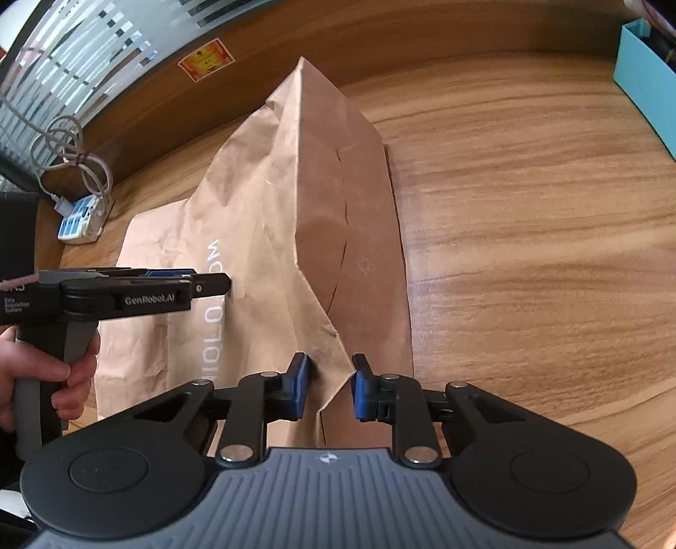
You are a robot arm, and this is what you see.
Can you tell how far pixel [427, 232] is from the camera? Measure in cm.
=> 22.6 cm.
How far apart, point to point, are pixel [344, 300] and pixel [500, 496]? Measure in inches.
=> 4.3 in.
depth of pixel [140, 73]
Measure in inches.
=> 11.3 in.
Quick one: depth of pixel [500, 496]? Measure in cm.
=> 4.0 cm.
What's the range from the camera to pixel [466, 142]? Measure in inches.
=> 9.4 in.
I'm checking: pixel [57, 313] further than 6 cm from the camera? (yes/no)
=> Yes.
